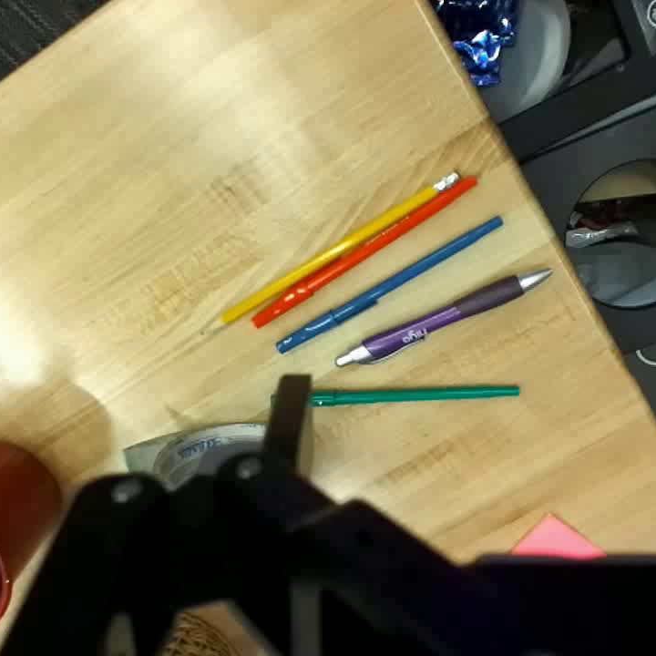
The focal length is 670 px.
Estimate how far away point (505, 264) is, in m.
0.392
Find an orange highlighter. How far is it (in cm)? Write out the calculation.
Pixel: (302, 290)
Edges: (252, 323), (474, 176)
Size in the image = √((474 - 252)² + (323 - 176)²) = 266 px
True size ≈ 15.2 cm
Depth = focal length · true size / size in the image = 670 · 15.2 / 266 = 38.3 cm
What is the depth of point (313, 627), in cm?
9.6
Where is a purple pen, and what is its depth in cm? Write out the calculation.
Pixel: (505, 290)
Edges: (337, 365), (549, 269)
Size in the image = √((549 - 337)² + (365 - 269)²) = 233 px
True size ≈ 13.6 cm
Depth = focal length · true size / size in the image = 670 · 13.6 / 233 = 39.1 cm
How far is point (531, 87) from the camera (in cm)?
85.7
